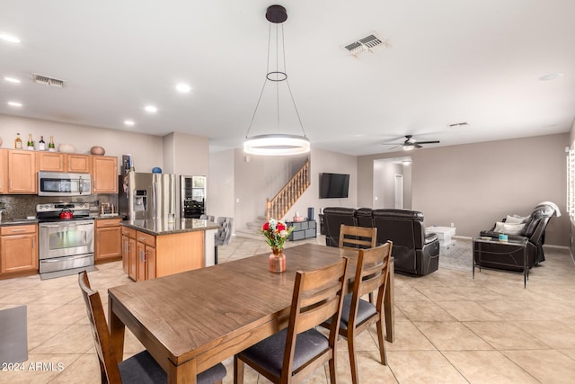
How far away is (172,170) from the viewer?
6.34 m

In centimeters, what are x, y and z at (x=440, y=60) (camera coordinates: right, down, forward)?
(162, -139, 296)

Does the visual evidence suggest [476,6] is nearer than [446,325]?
Yes

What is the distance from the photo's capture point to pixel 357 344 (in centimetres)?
256

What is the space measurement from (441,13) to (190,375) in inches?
112

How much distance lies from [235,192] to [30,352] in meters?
6.32

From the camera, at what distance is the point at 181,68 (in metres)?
3.12

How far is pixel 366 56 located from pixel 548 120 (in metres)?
5.05

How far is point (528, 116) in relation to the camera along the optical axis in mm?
5133

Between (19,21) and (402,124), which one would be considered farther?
(402,124)

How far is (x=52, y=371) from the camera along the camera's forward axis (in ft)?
7.08

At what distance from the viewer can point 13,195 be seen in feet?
16.1

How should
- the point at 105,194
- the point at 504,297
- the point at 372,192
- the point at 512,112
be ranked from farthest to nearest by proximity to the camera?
the point at 372,192 > the point at 105,194 > the point at 512,112 > the point at 504,297

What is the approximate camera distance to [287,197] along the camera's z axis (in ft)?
28.9

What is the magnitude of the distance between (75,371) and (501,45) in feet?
15.2

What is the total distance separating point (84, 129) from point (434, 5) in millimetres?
6289

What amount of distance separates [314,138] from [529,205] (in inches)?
228

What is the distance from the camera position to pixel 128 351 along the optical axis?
2434mm

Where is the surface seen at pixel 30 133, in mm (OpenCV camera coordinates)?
(-4649, -1058, 5055)

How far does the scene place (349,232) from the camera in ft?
10.00

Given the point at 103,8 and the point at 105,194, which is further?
the point at 105,194

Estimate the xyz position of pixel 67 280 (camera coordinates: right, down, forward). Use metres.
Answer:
(-3.44, 1.38, 4.37)

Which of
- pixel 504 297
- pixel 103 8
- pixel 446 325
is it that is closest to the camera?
pixel 103 8
